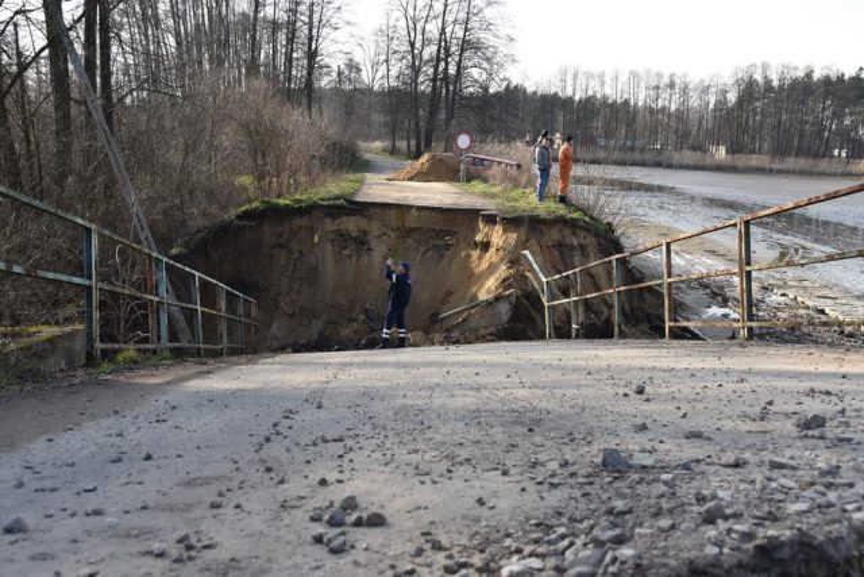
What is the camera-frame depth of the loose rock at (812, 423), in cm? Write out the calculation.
Edge pixels: (795, 425), (826, 419)
Real span across the line of sight ≈ 16.5 cm
Apparent span = sqrt((826 - 795)^2 + (425 - 419)^2) = 32 px
Focal length ≈ 750 px
Distance = focal length * real span / apparent span = 750 * 16.5 / 32 = 386.7 cm
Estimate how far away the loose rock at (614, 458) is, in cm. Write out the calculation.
Edge pixels: (600, 465), (631, 465)
Real span across the line of sight ≈ 13.5 cm
Apparent span = 631 - 600 = 31 px
Distance = focal length * real span / apparent span = 750 * 13.5 / 31 = 326.6 cm
